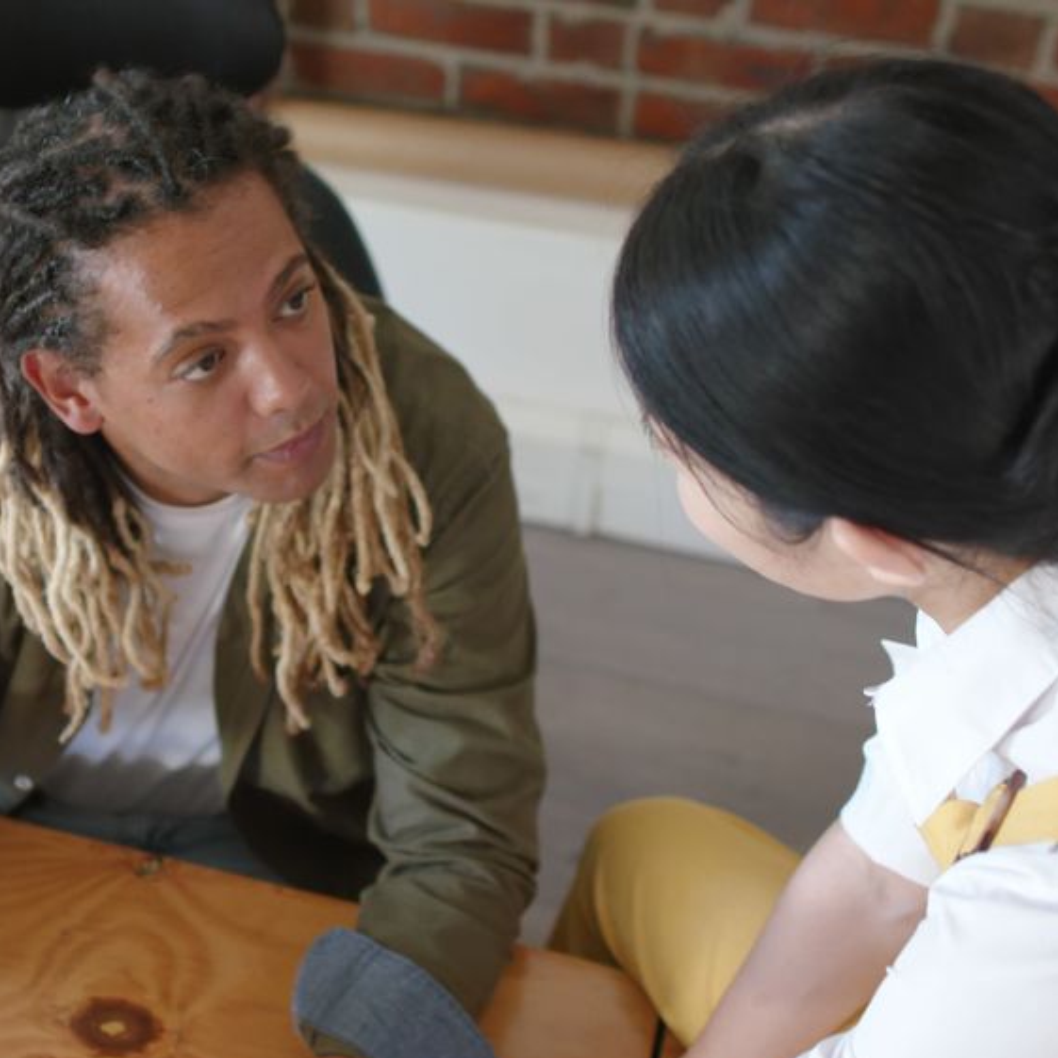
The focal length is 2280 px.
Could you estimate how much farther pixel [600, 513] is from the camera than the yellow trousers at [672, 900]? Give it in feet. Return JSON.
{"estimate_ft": 4.0}
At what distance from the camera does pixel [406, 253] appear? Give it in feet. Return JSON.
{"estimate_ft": 8.7}
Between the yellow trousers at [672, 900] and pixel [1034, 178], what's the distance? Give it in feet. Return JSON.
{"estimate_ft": 2.1}
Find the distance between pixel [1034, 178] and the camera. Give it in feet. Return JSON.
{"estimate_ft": 3.5}
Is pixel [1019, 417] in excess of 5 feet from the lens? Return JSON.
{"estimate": false}
